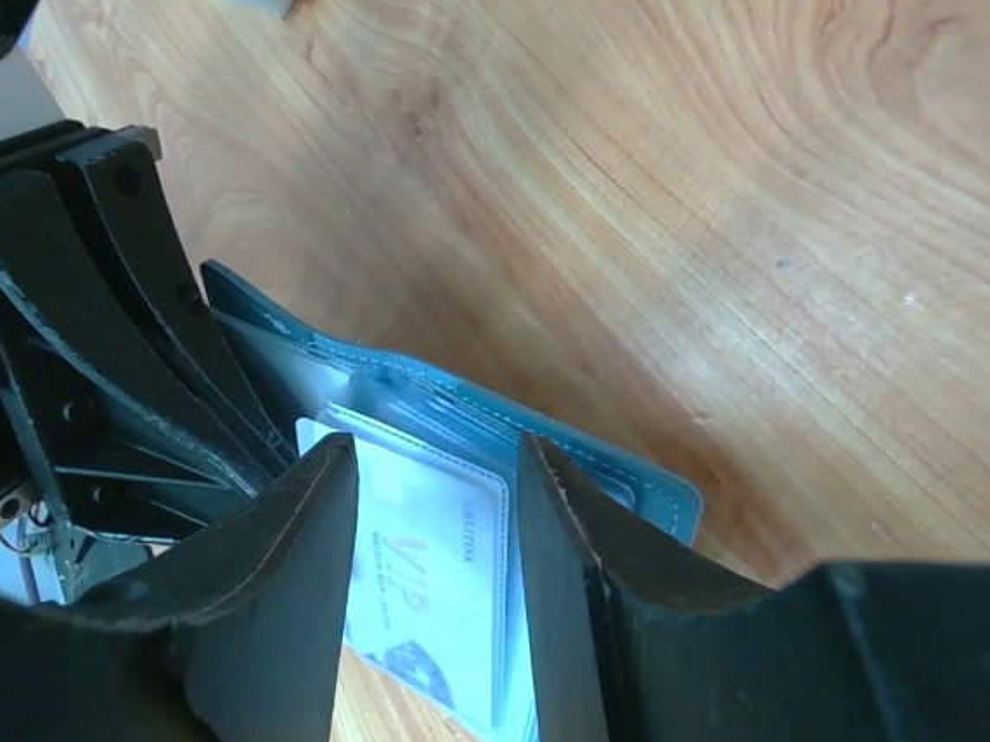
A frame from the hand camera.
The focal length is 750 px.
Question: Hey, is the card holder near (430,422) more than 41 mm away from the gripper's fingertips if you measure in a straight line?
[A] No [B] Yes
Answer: A

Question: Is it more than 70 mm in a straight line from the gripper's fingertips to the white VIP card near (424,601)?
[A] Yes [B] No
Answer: B

